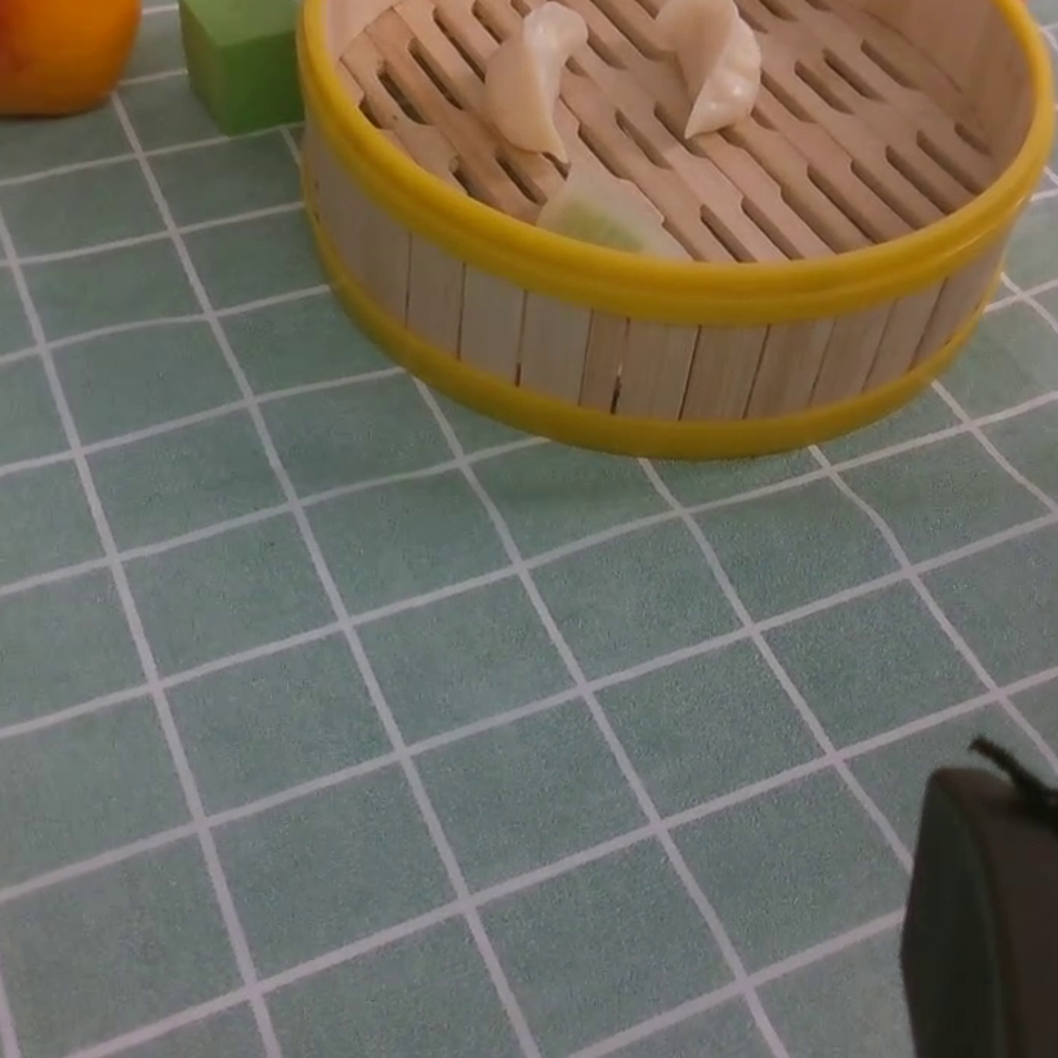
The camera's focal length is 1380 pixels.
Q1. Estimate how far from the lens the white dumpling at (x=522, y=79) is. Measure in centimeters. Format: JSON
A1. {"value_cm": 42.4}

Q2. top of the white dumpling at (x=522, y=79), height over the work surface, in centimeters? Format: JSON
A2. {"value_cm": 5.4}

